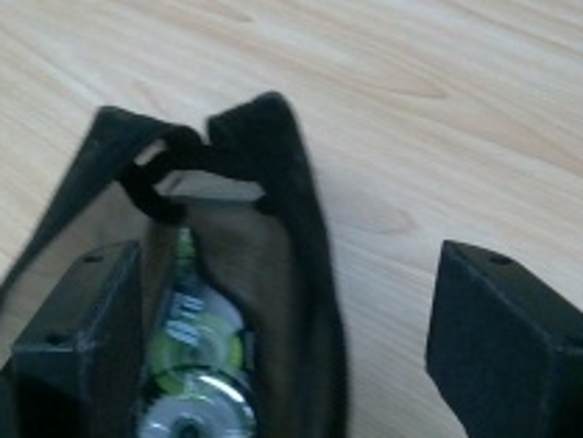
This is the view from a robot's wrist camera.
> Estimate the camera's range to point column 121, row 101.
27.4cm.
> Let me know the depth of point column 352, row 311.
22.2cm.
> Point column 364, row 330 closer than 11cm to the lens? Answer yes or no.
No.
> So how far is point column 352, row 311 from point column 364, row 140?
7.6cm.
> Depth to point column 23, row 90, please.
28.0cm.
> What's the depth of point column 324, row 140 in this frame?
26.0cm.
